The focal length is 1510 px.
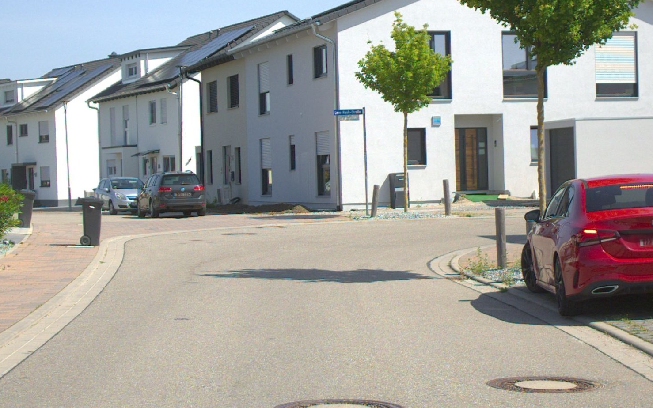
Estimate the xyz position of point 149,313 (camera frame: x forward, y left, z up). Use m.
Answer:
(16.31, 1.90, -1.17)

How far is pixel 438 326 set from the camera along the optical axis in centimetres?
1512

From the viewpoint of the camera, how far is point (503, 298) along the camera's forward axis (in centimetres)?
1853

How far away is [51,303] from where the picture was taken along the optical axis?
17.0 metres

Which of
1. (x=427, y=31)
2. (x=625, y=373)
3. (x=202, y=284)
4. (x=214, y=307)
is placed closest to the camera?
(x=625, y=373)

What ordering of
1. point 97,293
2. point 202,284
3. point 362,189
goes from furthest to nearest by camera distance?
point 362,189 → point 202,284 → point 97,293

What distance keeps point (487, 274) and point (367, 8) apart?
26.5 metres

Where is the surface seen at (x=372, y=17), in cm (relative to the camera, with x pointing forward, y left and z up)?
(4783, -146, 586)

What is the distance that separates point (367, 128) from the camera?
47.8 meters

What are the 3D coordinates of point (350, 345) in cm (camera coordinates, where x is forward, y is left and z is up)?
(1344, -21, -125)

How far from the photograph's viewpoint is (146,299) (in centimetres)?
1804

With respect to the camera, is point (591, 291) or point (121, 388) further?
point (591, 291)

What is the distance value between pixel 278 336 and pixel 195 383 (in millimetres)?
3131

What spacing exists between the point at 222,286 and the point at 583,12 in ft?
19.5

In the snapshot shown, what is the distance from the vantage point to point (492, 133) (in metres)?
50.1

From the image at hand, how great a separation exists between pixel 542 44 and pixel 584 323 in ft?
21.4

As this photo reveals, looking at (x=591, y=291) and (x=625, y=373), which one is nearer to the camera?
(x=625, y=373)

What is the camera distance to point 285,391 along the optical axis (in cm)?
1057

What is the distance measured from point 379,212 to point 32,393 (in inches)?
1199

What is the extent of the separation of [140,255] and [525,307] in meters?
10.8

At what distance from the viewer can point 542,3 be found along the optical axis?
67.8ft

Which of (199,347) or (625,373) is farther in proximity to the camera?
(199,347)

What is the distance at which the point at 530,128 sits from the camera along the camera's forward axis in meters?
49.4
